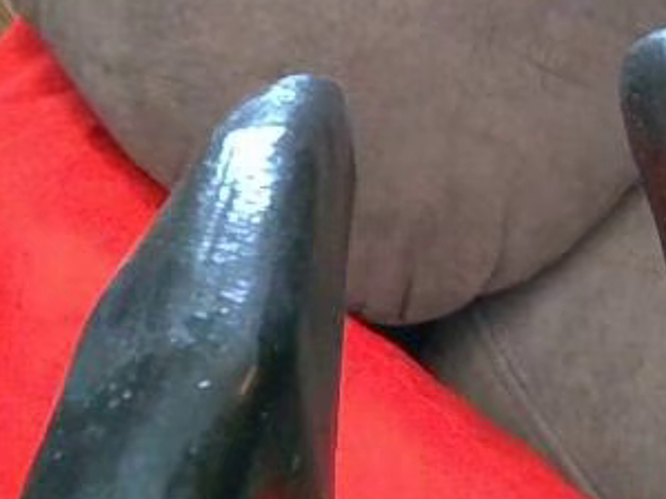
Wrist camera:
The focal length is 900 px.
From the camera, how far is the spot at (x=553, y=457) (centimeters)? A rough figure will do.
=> 28 cm
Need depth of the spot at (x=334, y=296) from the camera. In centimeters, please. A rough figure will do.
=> 8 cm
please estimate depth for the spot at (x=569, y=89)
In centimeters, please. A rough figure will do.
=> 27 cm
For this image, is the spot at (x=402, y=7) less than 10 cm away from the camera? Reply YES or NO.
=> NO
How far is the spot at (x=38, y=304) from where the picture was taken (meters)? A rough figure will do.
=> 0.30 m
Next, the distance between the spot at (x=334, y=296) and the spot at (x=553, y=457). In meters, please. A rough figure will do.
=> 0.22 m
